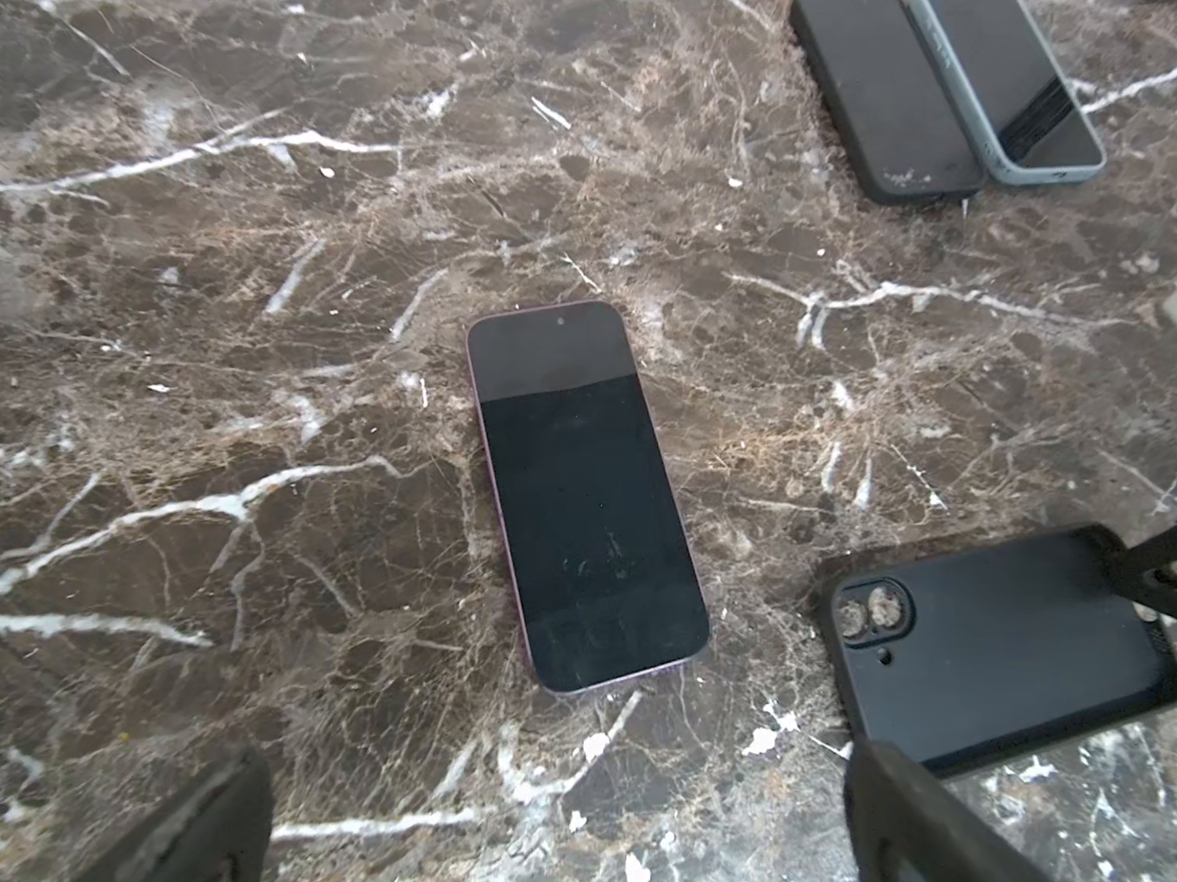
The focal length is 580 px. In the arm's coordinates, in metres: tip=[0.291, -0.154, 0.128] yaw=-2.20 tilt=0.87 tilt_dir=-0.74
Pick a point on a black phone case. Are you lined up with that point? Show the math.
Black phone case: at (1024, 663)
Spot straight below the gripper: (509, 747)
Gap right in the image ≈ 0.211 m
Gap up in the image ≈ 0.028 m
Image right, in the arm's axes = (cos(yaw), sin(yaw)) = (cos(-2.20), sin(-2.20)) = (-0.589, -0.808)
Image up, in the arm's axes = (-sin(yaw), cos(yaw)) = (0.808, -0.589)
Move = gap right × image right + gap up × image up = 0.211 × (-0.589, -0.808) + 0.028 × (0.808, -0.589) = (-0.102, -0.187) m
New position = tip + move = (0.291, -0.154) + (-0.102, -0.187) = (0.189, -0.341) m
Length of the move = √((-0.102)² + (-0.187)²) = 0.213 m
Lined up (within 0.02 m)? 0.213 ≥ 0.02, so no
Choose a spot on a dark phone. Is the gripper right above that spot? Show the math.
Dark phone: at (909, 150)
Spot straight below the gripper: (509, 747)
Gap right in the image ≈ 0.212 m
Gap up in the image ≈ 0.278 m
Image right, in the arm's axes = (cos(yaw), sin(yaw)) = (cos(-2.20), sin(-2.20)) = (-0.589, -0.808)
Image up, in the arm's axes = (-sin(yaw), cos(yaw)) = (0.808, -0.589)
Move = gap right × image right + gap up × image up = 0.212 × (-0.589, -0.808) + 0.278 × (0.808, -0.589) = (0.100, -0.335) m
New position = tip + move = (0.291, -0.154) + (0.100, -0.335) = (0.391, -0.489) m
Length of the move = √(0.100² + (-0.335)²) = 0.350 m
Lined up (within 0.02 m)? 0.350 ≥ 0.02, so no
